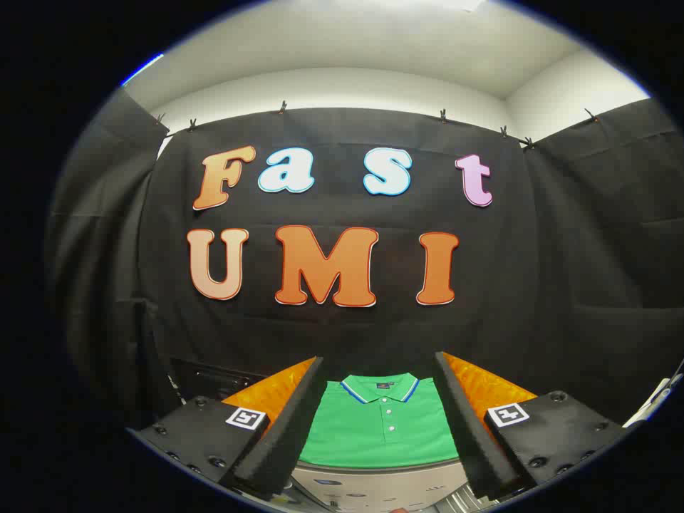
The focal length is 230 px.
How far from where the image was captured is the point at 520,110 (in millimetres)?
937

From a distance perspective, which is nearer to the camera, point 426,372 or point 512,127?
point 426,372

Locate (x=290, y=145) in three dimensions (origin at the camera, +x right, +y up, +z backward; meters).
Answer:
(-0.249, 0.553, -0.884)

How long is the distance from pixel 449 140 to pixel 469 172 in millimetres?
223

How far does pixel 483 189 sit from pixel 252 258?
1.056 meters

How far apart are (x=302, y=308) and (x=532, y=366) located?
1175 mm

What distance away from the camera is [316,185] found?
2.857 ft

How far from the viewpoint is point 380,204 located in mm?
861

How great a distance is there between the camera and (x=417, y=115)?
897mm

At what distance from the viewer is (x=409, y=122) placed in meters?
0.892

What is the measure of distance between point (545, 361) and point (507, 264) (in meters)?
0.636

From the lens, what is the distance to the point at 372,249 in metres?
0.849

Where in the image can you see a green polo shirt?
(378,426)

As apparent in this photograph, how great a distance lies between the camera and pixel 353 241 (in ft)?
2.790

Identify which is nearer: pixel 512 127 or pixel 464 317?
pixel 464 317

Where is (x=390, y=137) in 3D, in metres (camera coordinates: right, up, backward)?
(0.191, 0.613, -0.884)

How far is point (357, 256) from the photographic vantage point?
2.779 ft
